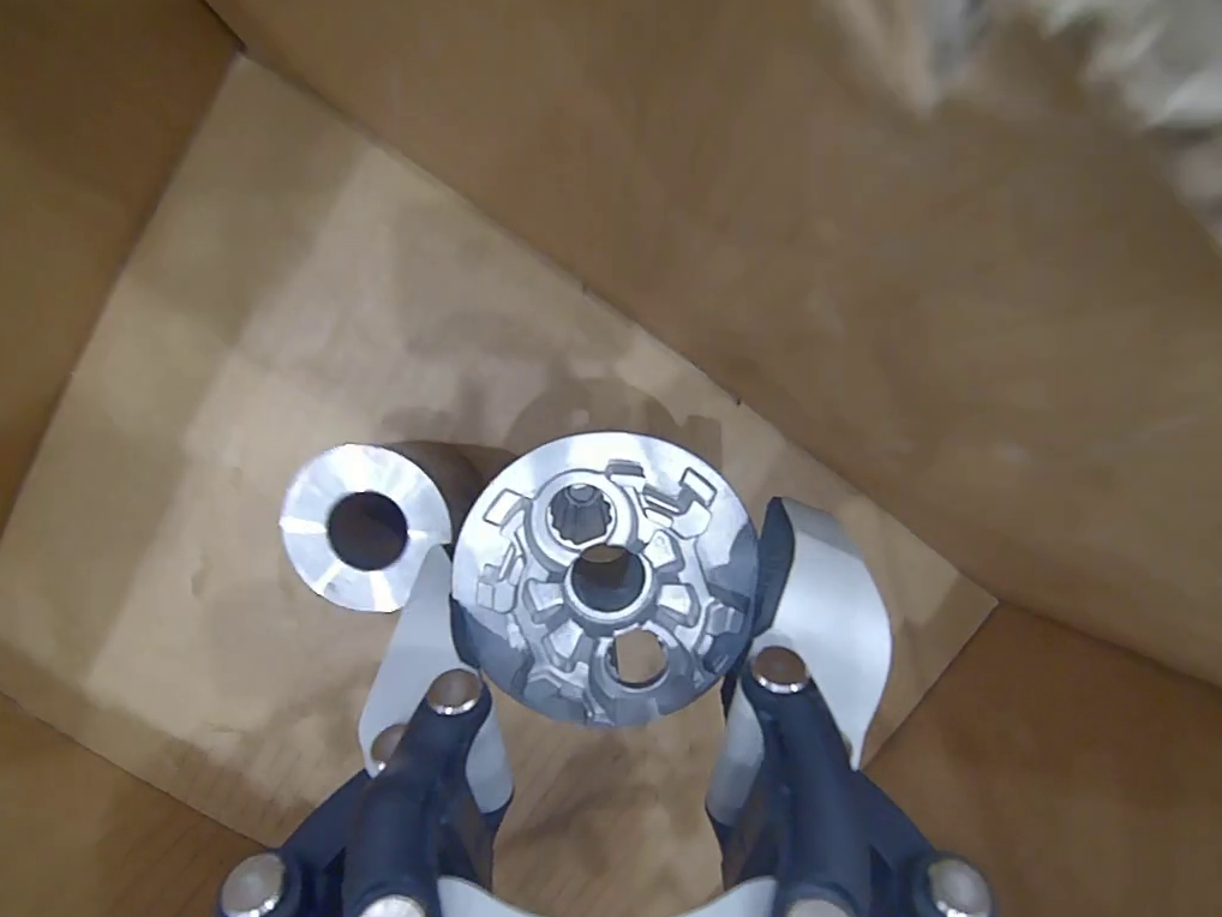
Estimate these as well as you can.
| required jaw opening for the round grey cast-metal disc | 5 cm. |
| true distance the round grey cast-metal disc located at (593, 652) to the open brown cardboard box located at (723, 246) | 7 cm. |
